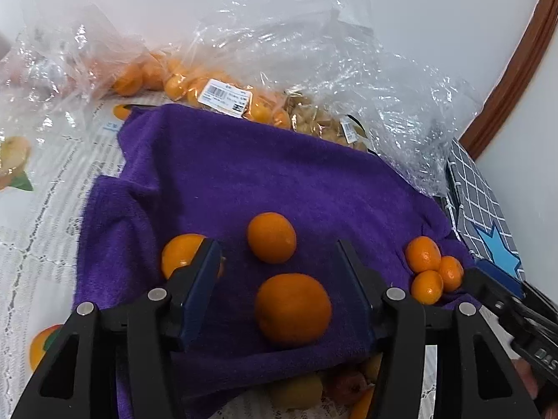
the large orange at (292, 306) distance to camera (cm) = 10.6
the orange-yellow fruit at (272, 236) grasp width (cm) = 3.2
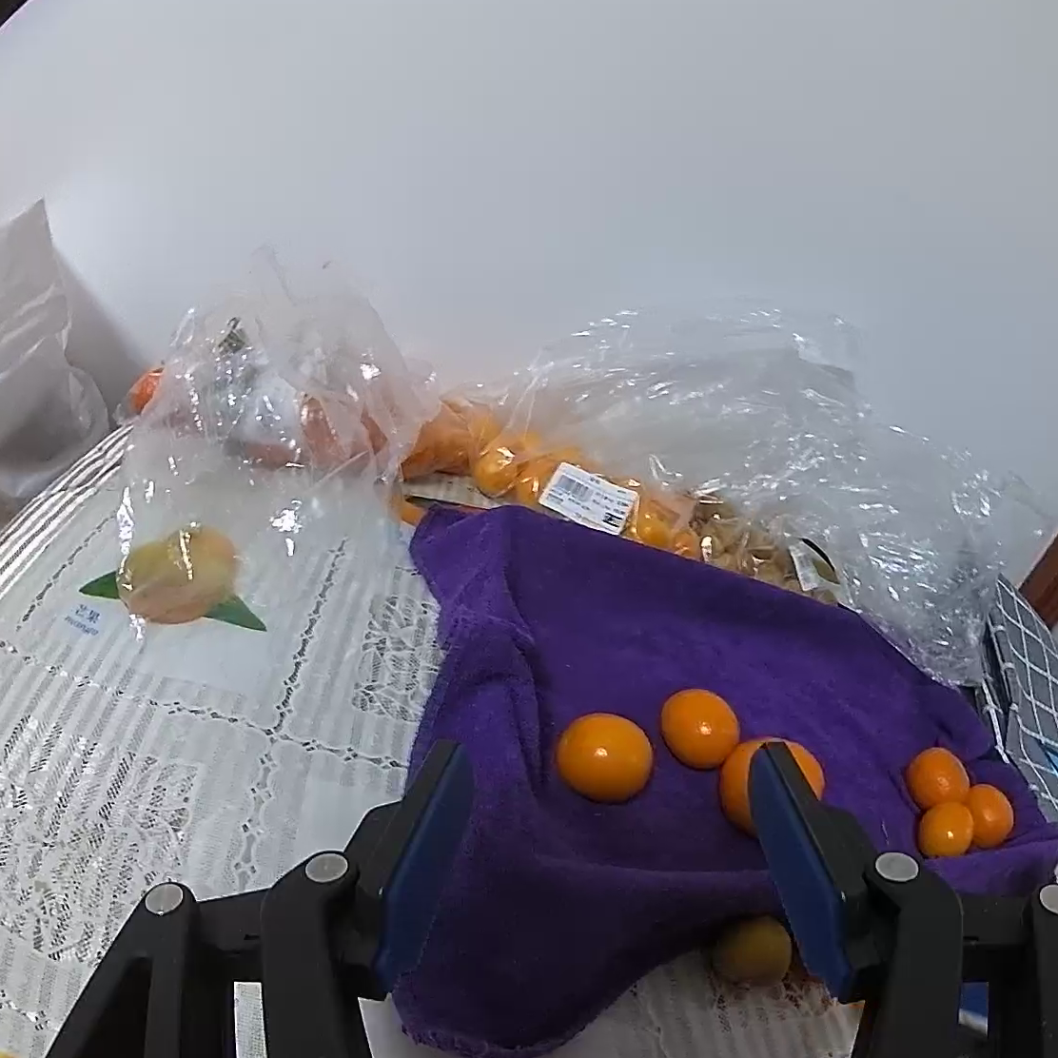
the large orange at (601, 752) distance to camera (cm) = 19.9
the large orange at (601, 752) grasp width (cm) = 3.5
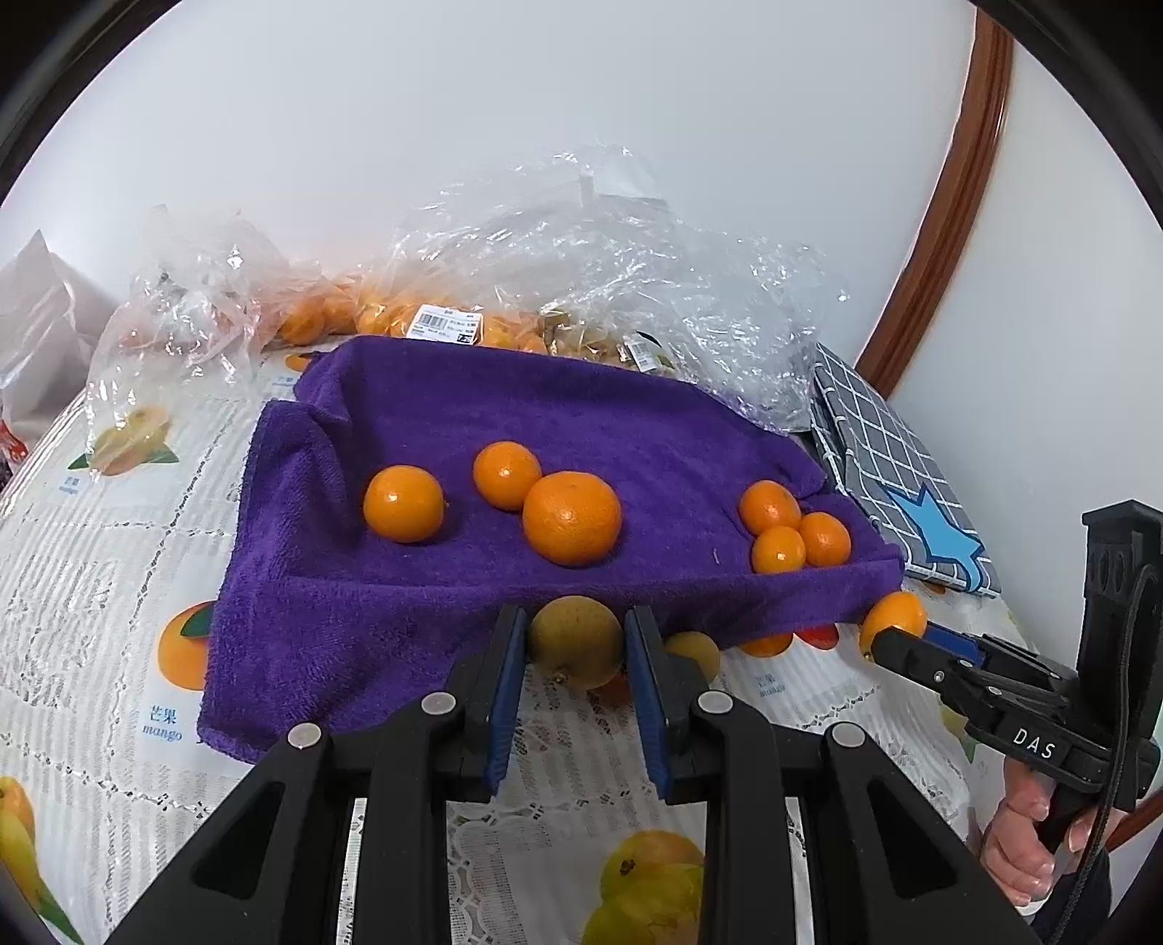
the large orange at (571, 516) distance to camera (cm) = 18.2
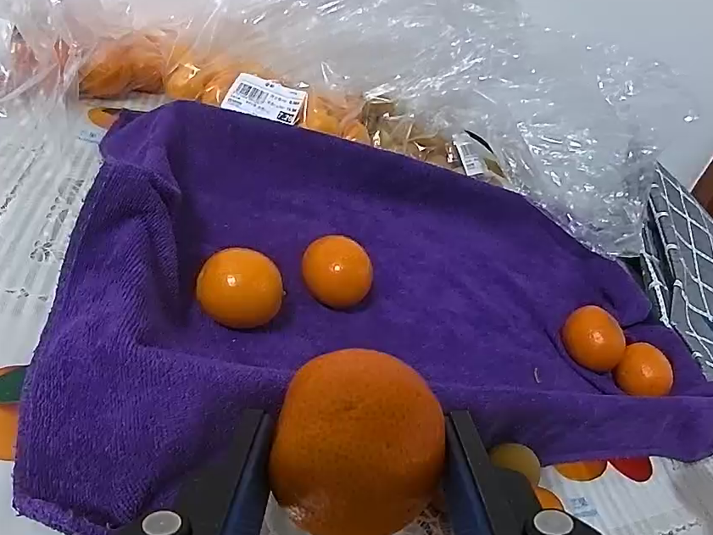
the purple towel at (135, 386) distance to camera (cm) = 13.7
